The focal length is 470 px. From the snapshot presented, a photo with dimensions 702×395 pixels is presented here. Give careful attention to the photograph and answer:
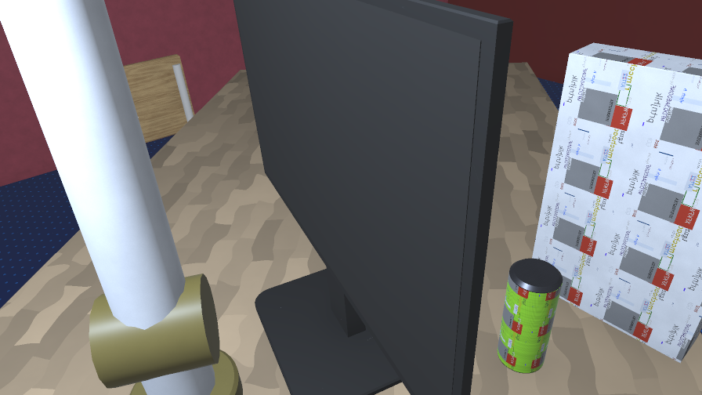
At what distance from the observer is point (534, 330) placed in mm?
506

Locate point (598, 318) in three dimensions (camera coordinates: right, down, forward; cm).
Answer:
(31.8, 15.6, 60.9)

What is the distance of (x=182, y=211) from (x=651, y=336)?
2.502 ft

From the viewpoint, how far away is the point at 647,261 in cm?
52.9

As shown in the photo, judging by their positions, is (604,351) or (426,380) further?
(604,351)

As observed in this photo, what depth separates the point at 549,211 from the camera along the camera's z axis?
1.974ft

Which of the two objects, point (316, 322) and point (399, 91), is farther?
point (316, 322)

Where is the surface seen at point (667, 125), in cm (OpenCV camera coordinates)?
(30.6, -6.9, 45.9)

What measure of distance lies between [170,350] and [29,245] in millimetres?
2235

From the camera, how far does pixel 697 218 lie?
47.1 cm

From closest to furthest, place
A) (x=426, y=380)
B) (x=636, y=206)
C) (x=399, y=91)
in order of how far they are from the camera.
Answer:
(x=399, y=91) → (x=426, y=380) → (x=636, y=206)

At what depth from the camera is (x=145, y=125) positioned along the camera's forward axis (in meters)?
1.707

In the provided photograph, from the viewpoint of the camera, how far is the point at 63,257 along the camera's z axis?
0.793 meters

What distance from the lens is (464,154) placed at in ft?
0.766

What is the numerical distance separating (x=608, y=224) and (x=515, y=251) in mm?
197

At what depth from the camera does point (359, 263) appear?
43.8 cm

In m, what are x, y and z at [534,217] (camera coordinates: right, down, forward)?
(0.312, 0.034, 0.805)

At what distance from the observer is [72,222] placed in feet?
7.750

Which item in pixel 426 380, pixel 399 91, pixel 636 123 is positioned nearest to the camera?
pixel 399 91

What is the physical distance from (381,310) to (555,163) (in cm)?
30.0

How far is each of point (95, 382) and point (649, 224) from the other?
664 mm

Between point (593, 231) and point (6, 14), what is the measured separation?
600 millimetres
